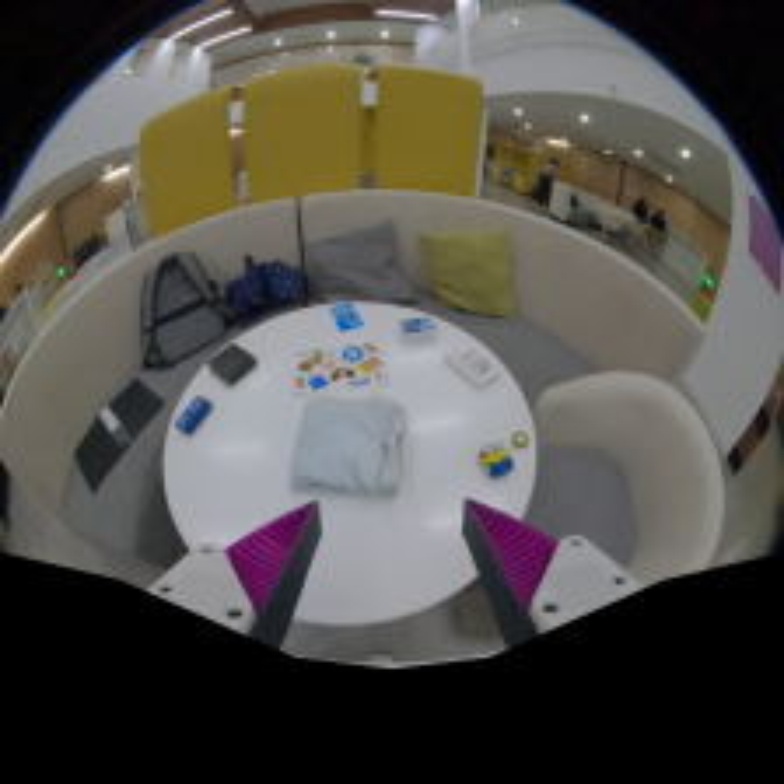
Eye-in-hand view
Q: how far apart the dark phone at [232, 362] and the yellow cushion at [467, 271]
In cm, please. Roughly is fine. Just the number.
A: 103
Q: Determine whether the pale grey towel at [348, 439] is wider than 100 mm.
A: yes
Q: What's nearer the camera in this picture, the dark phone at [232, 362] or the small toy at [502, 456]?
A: small toy
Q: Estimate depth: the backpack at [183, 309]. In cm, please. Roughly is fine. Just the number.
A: 104
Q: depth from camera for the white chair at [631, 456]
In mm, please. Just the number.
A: 700
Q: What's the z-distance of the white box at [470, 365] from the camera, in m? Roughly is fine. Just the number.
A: 0.69
